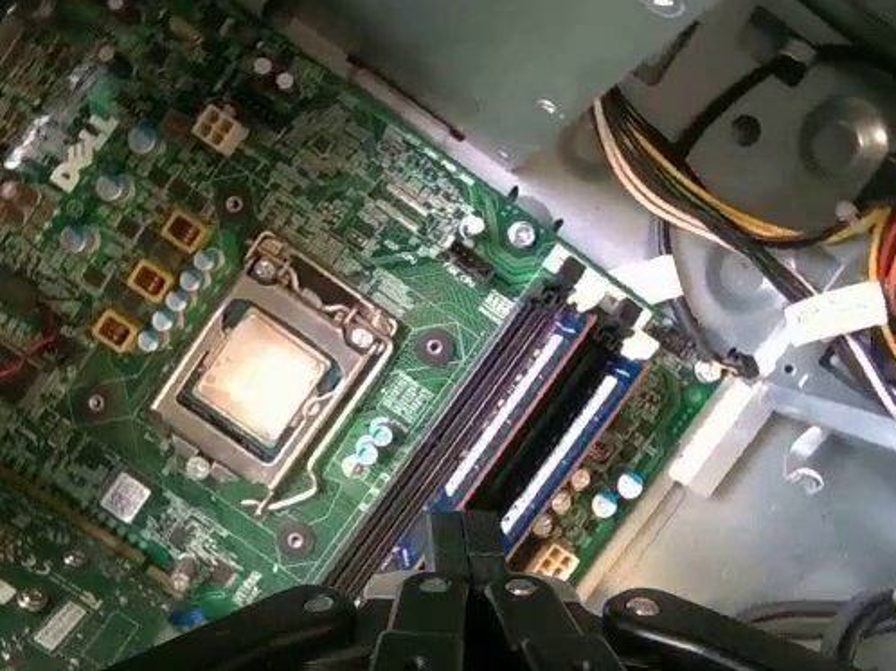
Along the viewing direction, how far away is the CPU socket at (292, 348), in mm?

Approximately 214 millimetres.

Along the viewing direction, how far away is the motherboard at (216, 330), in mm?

Approximately 215 millimetres.

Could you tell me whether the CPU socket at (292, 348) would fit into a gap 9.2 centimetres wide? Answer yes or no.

Yes

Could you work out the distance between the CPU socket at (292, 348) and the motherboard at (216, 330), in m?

Around 0.024 metres.

